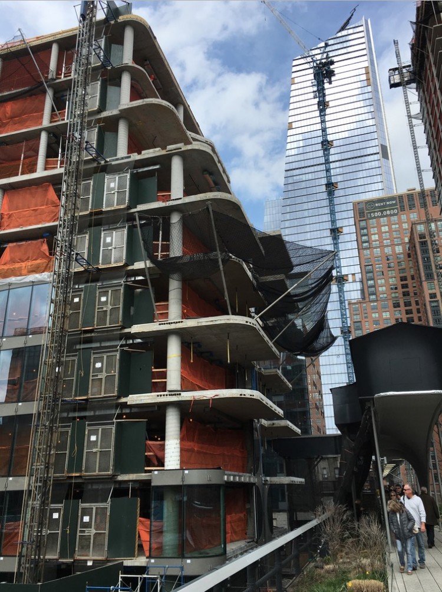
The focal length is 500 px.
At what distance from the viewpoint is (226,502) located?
82.2 ft

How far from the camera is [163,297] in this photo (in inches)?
1089

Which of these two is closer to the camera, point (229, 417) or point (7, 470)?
point (7, 470)

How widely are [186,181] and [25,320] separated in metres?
12.3

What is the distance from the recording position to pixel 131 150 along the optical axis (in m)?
29.8

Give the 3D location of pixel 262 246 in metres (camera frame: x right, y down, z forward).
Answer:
(2.17, -2.57, 26.03)

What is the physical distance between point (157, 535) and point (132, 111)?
21.4m

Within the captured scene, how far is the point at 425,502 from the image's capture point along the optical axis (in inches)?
635

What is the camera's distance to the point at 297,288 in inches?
1121

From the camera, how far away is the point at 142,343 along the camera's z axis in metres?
23.5

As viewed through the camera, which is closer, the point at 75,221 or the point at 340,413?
the point at 75,221

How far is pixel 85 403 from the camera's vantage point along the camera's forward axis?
2258cm

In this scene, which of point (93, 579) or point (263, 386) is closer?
point (93, 579)

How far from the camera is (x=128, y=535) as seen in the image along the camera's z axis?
778 inches

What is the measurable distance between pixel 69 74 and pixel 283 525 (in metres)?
37.1

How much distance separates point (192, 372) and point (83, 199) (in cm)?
1087

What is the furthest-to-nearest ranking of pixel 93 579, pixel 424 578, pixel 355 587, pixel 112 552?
pixel 112 552 → pixel 93 579 → pixel 424 578 → pixel 355 587

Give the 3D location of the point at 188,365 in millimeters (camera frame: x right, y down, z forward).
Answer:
(-1563, 3369, 24234)

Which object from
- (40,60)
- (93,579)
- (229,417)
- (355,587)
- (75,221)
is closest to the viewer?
(355,587)

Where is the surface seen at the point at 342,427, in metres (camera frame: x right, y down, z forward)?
(7.09, 7.68, 29.16)

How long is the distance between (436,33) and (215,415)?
43.2 metres

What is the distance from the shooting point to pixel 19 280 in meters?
25.6

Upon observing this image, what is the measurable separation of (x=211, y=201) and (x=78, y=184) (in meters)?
6.48
